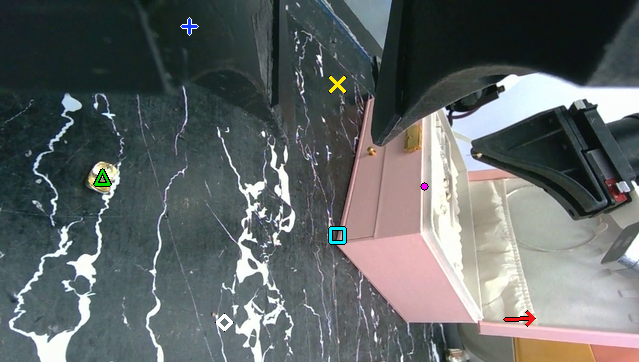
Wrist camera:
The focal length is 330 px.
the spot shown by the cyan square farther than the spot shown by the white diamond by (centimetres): 11.9
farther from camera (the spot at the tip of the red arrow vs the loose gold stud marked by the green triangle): spot at the tip of the red arrow
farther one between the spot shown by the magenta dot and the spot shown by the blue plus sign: spot shown by the magenta dot
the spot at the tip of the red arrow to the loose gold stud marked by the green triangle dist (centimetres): 40.8
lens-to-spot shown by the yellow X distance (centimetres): 37.4
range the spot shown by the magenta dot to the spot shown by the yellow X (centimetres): 16.2
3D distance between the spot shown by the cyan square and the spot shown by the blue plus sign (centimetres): 27.0
